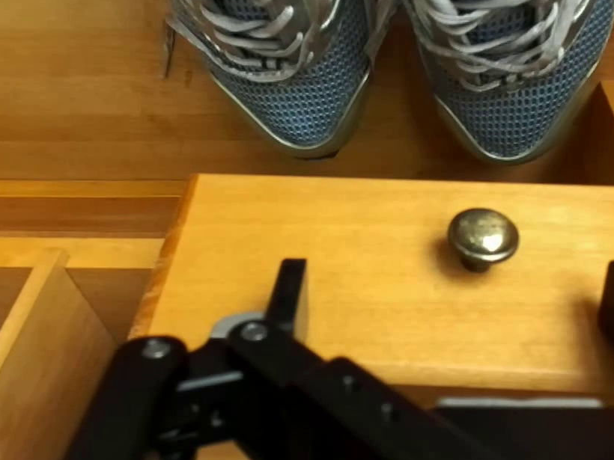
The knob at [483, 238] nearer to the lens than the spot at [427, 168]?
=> Yes
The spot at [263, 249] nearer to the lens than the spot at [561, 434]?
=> No
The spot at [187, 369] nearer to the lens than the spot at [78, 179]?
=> Yes
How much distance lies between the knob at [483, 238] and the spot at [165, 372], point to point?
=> Around 3.8 inches
